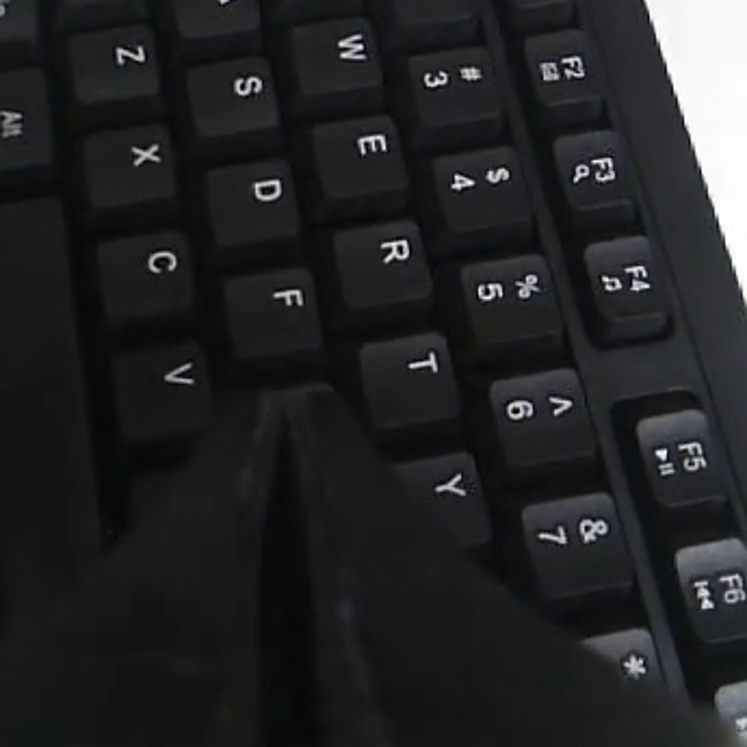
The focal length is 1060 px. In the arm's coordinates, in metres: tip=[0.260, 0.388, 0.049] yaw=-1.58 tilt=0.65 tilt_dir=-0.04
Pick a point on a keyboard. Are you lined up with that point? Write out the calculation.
Keyboard: at (252, 85)
Spot straight below the gripper: (263, 532)
Offset right in the picture ≈ -0.004 m
Offset up in the picture ≈ 0.074 m
Picture right, in the arm's axes = (cos(yaw), sin(yaw)) = (cos(-1.58), sin(-1.58)) = (-0.009, -1.000)
Picture up, in the arm's axes = (-sin(yaw), cos(yaw)) = (1.000, -0.009)
Move = offset right × picture right + offset up × picture up = -0.004 × (-0.009, -1.000) + 0.074 × (1.000, -0.009) = (0.074, 0.003) m
Goal = tip + move = (0.260, 0.388) + (0.074, 0.003) = (0.334, 0.391) m
Distance to move = √(0.074² + 0.003²) = 0.074 m
Lined up (within 0.02 m)? 0.074 ≥ 0.02, so no
